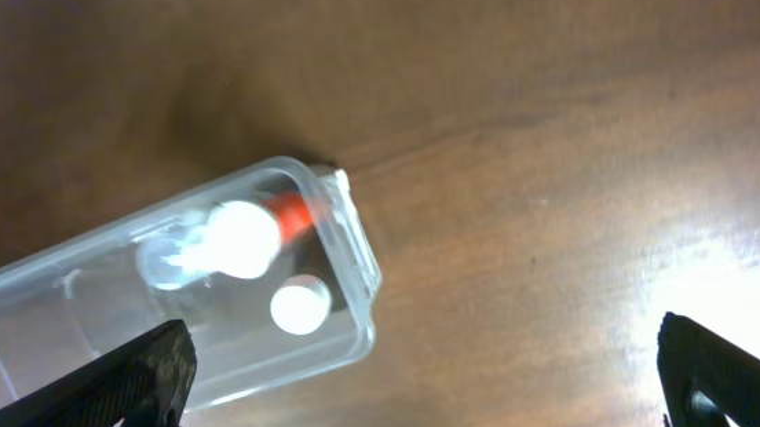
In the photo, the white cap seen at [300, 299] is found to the left of the gripper.
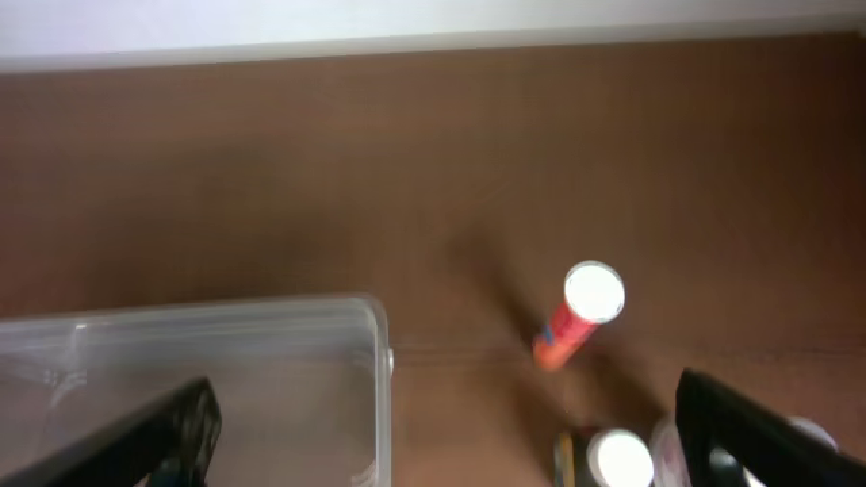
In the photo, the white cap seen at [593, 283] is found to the right of the gripper.
